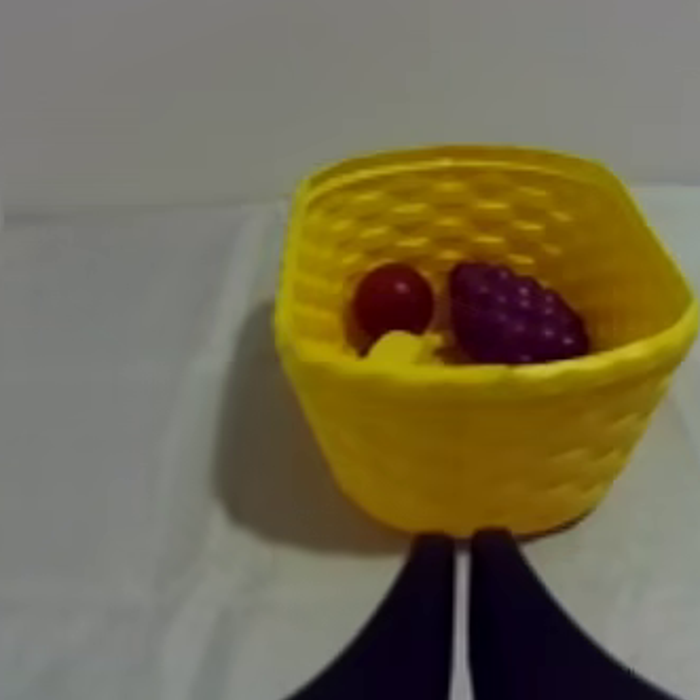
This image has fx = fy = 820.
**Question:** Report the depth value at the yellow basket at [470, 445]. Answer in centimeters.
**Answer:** 32.9

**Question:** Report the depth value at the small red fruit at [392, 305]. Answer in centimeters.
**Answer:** 49.5

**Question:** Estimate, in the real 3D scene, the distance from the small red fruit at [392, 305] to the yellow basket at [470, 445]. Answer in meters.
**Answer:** 0.183

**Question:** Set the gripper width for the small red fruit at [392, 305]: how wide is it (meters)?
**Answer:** 0.048

